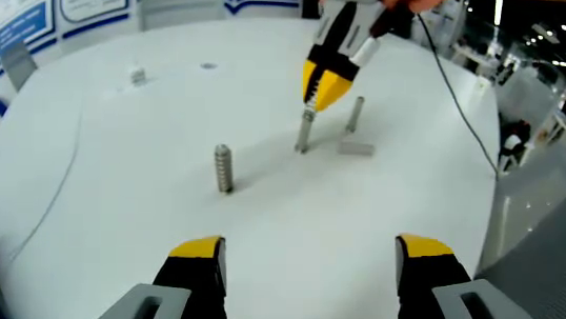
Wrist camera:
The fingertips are 0.077 m off the table.
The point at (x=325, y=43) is 0.135 m above the table.
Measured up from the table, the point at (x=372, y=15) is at 0.182 m.
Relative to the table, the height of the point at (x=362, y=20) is 0.173 m.
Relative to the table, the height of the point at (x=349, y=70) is 0.121 m.
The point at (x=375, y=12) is 0.185 m above the table.
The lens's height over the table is 0.191 m.
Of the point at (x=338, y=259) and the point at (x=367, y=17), the point at (x=367, y=17) is higher.
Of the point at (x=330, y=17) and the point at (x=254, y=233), the point at (x=330, y=17) is higher.
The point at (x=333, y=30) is 0.151 m above the table.
